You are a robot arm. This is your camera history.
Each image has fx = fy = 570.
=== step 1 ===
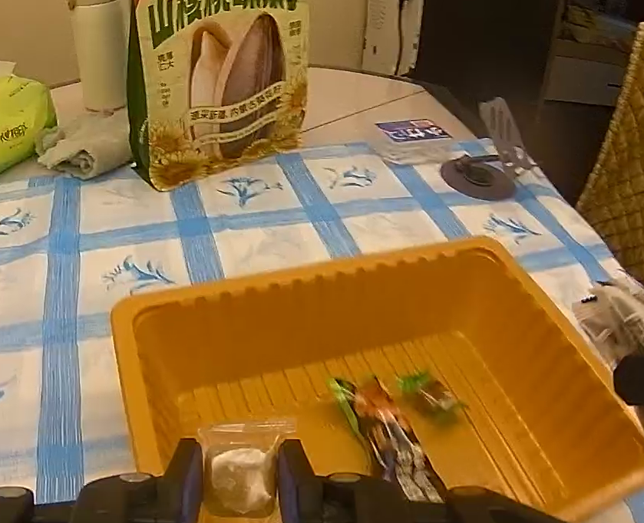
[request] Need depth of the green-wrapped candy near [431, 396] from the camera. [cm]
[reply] around 35.8 cm
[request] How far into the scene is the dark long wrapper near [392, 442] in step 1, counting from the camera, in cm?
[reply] around 31.6 cm
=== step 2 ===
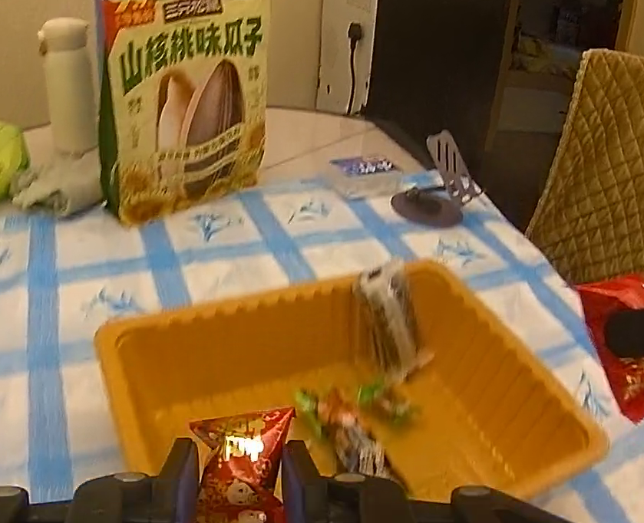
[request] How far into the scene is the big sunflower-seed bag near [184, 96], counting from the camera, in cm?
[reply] around 55.2 cm
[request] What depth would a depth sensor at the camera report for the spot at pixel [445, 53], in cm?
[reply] around 106.5 cm
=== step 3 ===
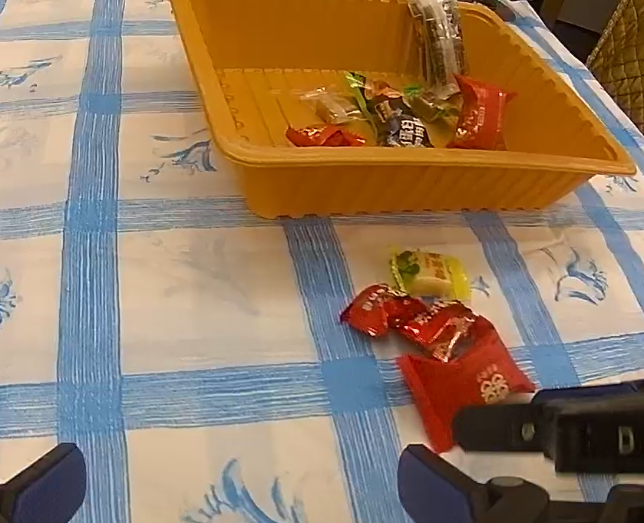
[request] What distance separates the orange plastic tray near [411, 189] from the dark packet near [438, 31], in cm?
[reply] around 17.7 cm
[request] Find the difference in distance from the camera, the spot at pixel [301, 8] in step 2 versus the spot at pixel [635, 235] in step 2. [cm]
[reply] around 36.0 cm
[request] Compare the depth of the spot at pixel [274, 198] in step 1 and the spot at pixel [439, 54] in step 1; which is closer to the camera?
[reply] the spot at pixel [274, 198] in step 1
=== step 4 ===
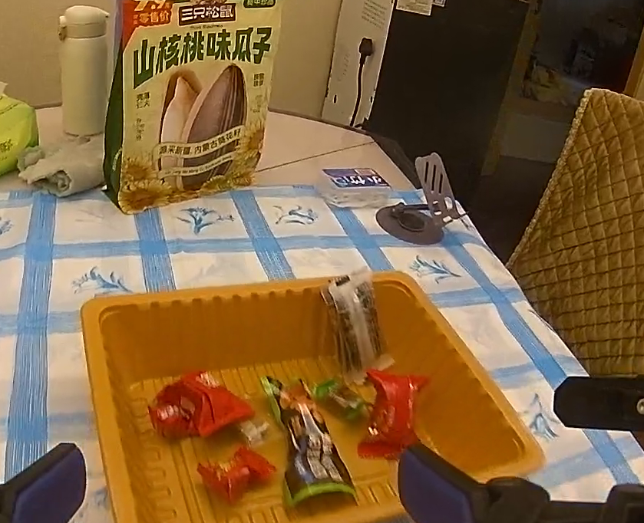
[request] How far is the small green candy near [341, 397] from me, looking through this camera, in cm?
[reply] around 43.0 cm
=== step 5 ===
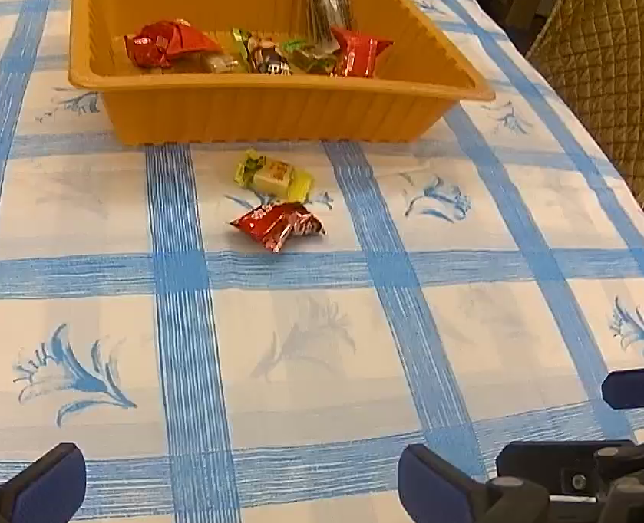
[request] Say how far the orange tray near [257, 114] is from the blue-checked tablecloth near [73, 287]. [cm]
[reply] around 15.8 cm
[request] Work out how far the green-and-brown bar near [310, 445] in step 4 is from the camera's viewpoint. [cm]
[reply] around 37.7 cm
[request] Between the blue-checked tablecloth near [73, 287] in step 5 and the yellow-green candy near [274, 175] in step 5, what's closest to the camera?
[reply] the blue-checked tablecloth
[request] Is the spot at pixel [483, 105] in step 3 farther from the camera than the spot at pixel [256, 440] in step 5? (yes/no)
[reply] yes
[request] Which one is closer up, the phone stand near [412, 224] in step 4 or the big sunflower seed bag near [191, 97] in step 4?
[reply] the big sunflower seed bag
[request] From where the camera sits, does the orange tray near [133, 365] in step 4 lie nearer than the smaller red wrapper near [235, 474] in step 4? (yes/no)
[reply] no
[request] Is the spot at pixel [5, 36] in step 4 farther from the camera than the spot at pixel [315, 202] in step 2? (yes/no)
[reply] yes
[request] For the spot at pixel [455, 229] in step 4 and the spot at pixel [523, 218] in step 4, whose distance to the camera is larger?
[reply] the spot at pixel [523, 218] in step 4
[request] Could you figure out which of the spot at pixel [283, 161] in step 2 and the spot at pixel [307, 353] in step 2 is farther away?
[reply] the spot at pixel [283, 161] in step 2
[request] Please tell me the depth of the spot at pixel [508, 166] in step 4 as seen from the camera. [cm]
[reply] around 328.1 cm
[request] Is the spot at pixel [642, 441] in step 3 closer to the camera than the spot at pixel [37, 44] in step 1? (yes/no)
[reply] yes
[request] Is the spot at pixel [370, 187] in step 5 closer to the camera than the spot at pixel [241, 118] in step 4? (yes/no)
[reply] yes
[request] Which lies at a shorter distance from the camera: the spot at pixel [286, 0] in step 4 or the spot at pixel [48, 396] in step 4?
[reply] the spot at pixel [48, 396] in step 4
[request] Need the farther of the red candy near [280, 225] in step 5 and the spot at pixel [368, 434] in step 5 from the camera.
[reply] the red candy near [280, 225] in step 5
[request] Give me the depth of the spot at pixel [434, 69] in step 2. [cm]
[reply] around 107.5 cm
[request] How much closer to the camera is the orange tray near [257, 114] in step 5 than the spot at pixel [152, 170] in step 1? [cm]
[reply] 18.8 cm
